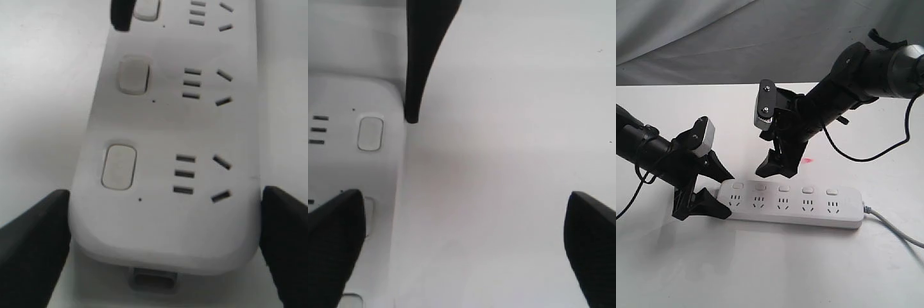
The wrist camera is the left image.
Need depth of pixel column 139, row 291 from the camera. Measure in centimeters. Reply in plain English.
Pixel column 139, row 291 sits 12.7cm from the camera.
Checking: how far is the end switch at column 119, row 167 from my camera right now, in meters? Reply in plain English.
From the viewpoint of this photo, the end switch at column 119, row 167 is 0.117m away.
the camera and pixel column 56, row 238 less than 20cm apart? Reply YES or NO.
YES
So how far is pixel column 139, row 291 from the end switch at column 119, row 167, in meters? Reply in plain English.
In the real scene, pixel column 139, row 291 and the end switch at column 119, row 167 are separated by 0.050m, point to point.
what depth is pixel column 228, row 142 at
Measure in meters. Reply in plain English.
The range from the camera to pixel column 228, row 142 is 0.125m.
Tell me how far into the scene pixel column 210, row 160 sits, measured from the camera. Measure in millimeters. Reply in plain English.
Relative to the camera, pixel column 210, row 160 sits at a depth of 121mm.
